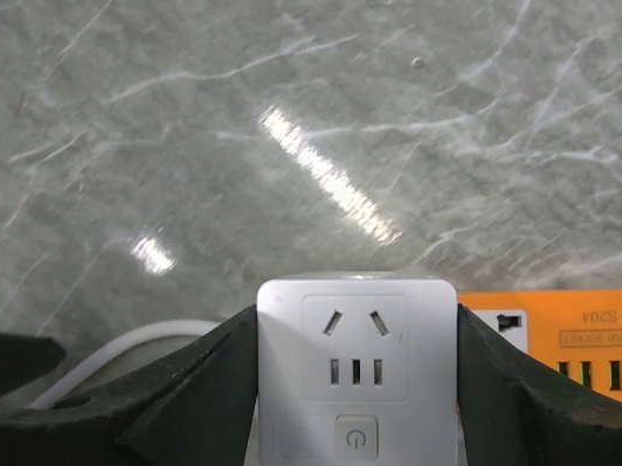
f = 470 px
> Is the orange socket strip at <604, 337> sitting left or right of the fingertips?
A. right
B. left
A. right
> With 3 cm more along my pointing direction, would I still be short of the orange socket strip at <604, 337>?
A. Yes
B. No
B. No
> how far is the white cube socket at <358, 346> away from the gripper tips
1.7 cm.
